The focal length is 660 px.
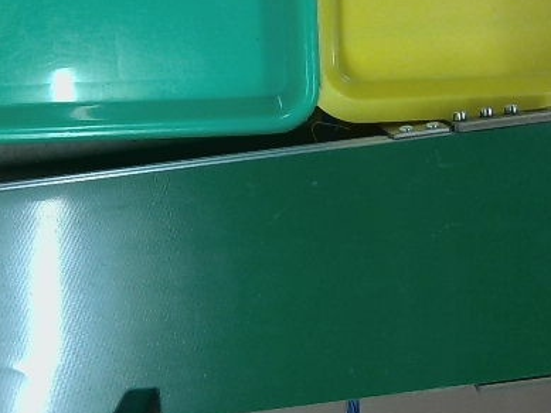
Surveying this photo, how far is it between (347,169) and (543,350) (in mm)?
157

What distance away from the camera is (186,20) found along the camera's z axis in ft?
1.33

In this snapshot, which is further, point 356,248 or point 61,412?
point 61,412

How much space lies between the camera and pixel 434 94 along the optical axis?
394 millimetres

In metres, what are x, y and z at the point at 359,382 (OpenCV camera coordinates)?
(0.049, 0.103, 0.390)

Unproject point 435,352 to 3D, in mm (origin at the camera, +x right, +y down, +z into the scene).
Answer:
(93, 85, 384)

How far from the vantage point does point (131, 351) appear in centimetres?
39.1

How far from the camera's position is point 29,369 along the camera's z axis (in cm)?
39.5

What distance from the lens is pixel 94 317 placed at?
1.269ft

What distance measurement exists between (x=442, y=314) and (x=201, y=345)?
0.458 feet

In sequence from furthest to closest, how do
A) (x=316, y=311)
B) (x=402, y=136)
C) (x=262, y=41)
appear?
(x=262, y=41)
(x=316, y=311)
(x=402, y=136)

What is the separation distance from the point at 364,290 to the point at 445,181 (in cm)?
7.7

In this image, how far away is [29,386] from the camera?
398mm

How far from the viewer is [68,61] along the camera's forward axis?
1.364ft

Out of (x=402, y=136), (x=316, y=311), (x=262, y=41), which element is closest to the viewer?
(x=402, y=136)

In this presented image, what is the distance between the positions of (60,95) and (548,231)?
0.31 metres

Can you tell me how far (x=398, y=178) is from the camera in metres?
0.36

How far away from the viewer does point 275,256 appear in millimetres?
375

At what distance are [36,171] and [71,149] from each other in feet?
0.09

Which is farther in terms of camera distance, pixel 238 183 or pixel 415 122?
pixel 415 122

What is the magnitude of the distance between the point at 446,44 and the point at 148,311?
0.24 metres

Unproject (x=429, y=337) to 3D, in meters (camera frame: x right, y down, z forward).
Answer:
(0.089, 0.076, 0.382)
